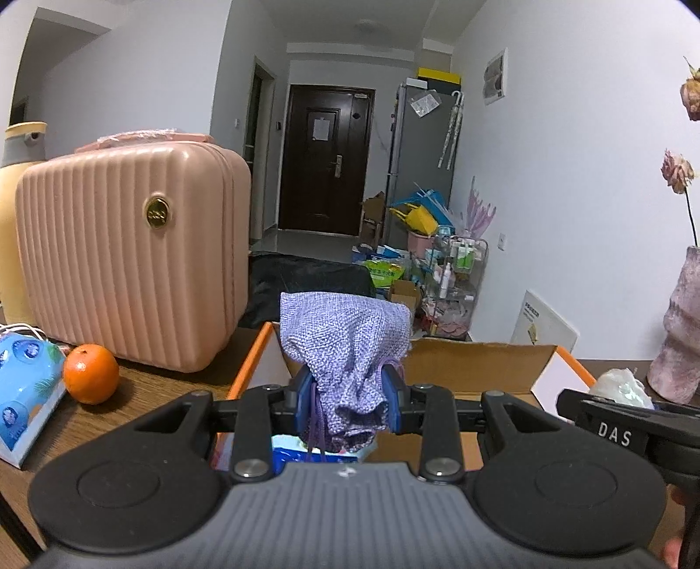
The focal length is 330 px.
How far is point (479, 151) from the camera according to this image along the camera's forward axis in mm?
2006

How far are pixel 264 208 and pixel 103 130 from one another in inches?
88.50

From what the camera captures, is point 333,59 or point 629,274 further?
point 333,59

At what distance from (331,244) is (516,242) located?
2960 mm

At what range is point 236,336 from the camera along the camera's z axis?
0.41 metres

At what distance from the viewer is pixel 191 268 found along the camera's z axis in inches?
10.37

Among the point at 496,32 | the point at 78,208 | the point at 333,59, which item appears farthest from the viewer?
the point at 333,59

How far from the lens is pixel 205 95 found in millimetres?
2027

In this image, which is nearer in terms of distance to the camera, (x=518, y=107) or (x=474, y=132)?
(x=518, y=107)

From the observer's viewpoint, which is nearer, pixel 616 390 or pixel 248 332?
pixel 616 390

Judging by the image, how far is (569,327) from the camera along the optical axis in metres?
0.94

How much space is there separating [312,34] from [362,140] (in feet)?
5.49

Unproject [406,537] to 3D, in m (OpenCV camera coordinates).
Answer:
(0.009, 0.039, 0.041)

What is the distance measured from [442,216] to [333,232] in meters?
2.63

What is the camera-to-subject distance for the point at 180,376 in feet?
1.04

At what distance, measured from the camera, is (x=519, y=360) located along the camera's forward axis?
12.96 inches

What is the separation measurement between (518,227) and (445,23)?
237.1 centimetres

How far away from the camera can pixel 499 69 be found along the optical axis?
1.53m

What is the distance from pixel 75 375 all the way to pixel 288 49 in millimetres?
4685

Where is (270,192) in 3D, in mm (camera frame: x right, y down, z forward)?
(-1019, -1312, 4086)

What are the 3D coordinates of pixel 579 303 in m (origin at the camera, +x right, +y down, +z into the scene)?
(0.792, 0.038, 0.916)

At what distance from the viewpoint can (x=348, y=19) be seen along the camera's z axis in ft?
8.79

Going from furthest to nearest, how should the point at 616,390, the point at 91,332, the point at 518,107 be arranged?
the point at 518,107 > the point at 91,332 > the point at 616,390
